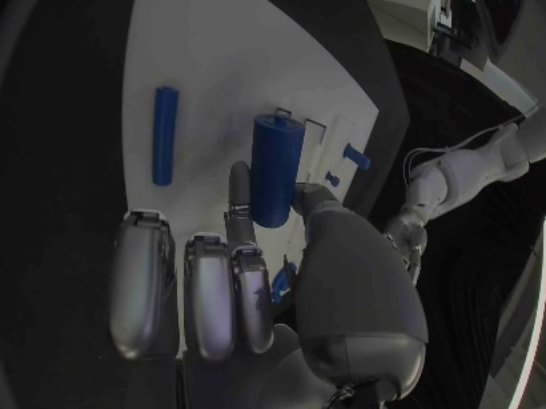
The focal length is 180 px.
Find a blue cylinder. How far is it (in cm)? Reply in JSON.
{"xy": [165, 104], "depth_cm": 8.3}
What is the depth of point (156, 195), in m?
0.118
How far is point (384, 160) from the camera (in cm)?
50.5
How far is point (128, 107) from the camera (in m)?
0.078
